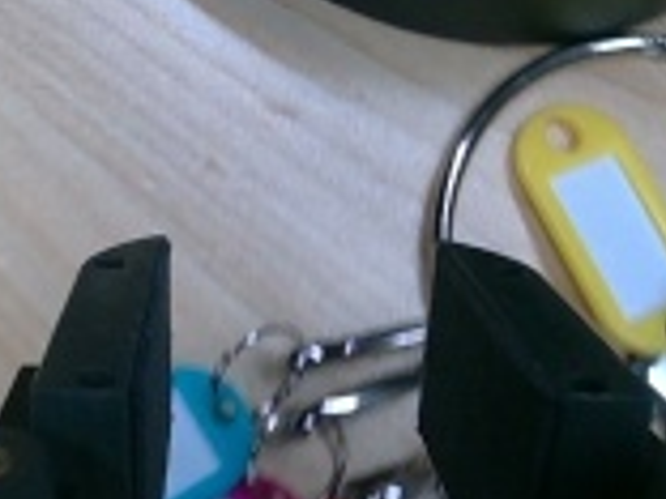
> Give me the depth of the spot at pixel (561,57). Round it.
18 cm
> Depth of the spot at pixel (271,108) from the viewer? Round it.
16 cm
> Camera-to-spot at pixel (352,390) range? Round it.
15 cm
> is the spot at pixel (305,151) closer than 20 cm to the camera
yes
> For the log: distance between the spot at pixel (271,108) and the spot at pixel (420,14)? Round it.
3 cm
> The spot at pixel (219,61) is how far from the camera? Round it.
16 cm
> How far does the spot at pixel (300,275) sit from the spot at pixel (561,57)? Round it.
6 cm
